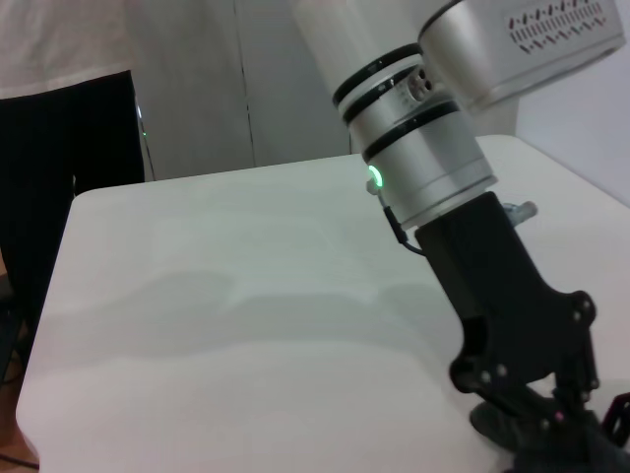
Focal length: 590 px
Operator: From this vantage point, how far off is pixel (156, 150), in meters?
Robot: 2.086 m
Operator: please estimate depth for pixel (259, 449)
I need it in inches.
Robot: 15.2 in
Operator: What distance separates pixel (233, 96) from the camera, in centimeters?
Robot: 203.8 cm
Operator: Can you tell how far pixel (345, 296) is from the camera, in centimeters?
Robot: 52.6 cm
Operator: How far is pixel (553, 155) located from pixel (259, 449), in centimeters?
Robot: 54.0 cm
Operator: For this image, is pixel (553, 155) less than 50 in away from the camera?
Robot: yes
